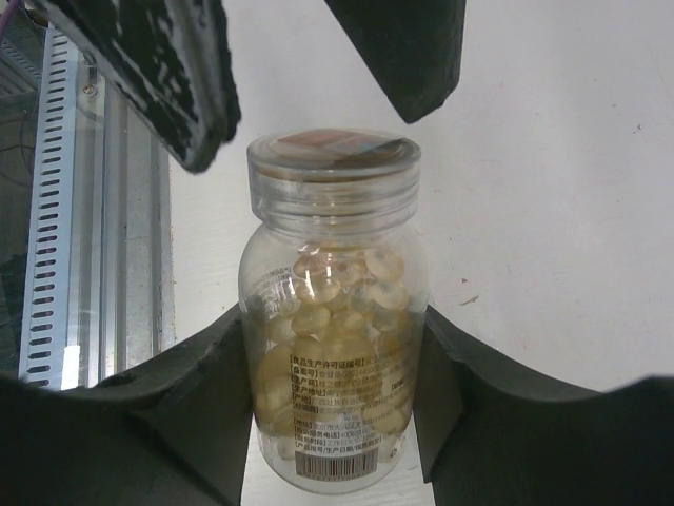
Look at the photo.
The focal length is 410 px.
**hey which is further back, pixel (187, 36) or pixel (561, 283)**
pixel (561, 283)

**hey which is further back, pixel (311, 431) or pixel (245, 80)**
pixel (245, 80)

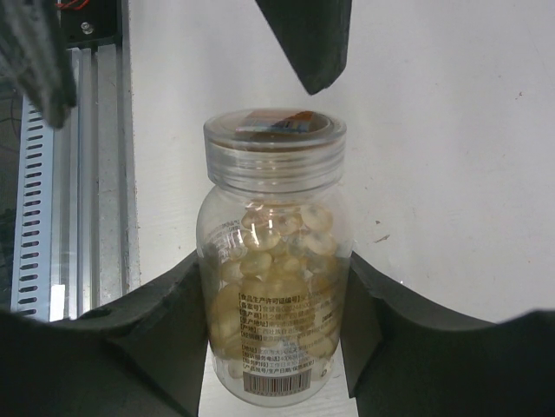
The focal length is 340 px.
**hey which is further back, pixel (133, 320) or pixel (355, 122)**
pixel (355, 122)

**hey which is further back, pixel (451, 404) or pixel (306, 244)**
pixel (306, 244)

